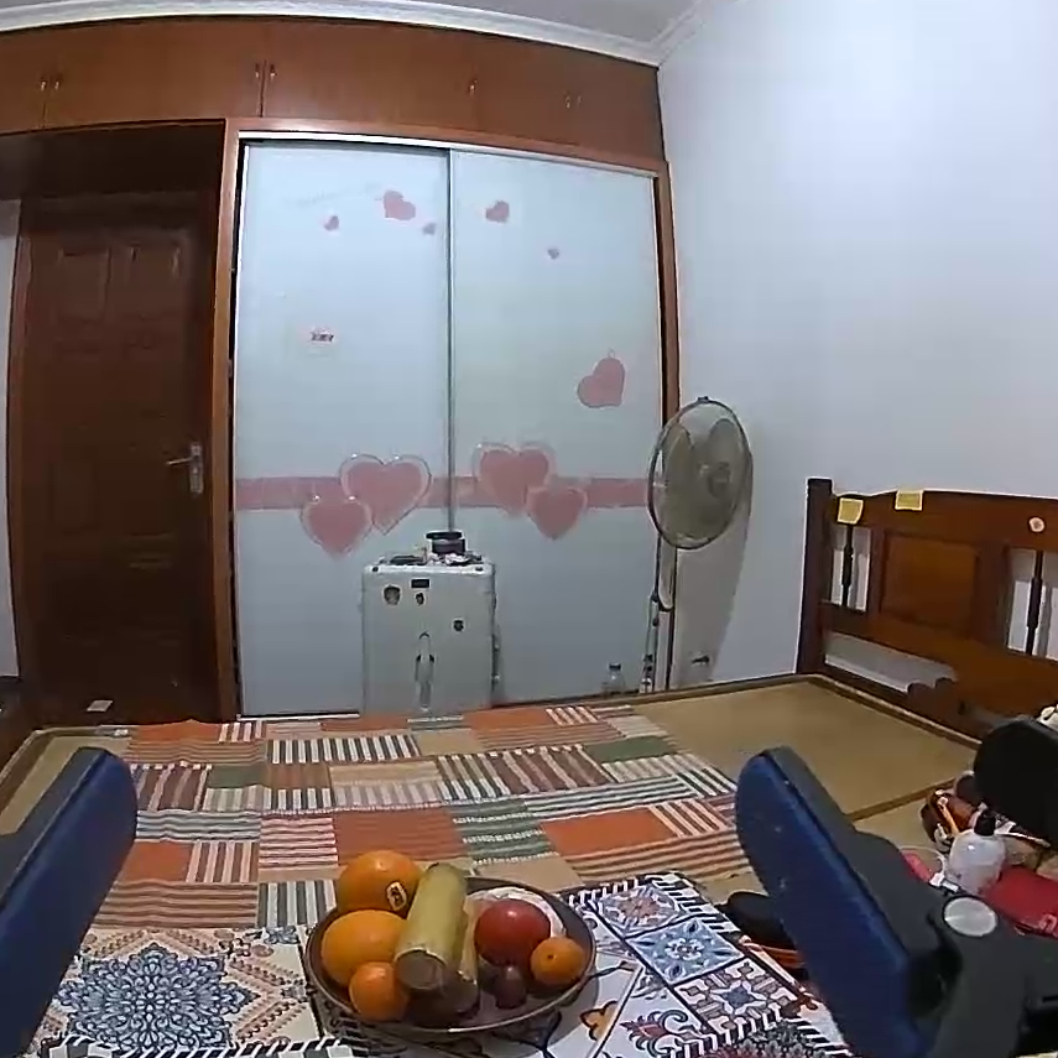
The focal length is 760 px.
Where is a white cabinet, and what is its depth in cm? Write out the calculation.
Pixel: (427, 636)
Opposite edges: (362, 638), (495, 639)
Apparent size = sqrt((495 - 362)^2 + (639 - 638)^2) = 133 px
True size ≈ 36.7 cm
Depth = focal length * true size / apparent size = 760 * 36.7 / 133 = 209.7 cm
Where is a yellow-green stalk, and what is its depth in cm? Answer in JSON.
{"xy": [433, 926], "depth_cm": 41.4}
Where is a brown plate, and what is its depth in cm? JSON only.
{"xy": [505, 1017], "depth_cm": 39.8}
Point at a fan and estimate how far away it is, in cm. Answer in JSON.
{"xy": [698, 474], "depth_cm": 206.1}
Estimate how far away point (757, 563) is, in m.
2.165
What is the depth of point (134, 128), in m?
2.123
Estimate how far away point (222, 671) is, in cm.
233.3
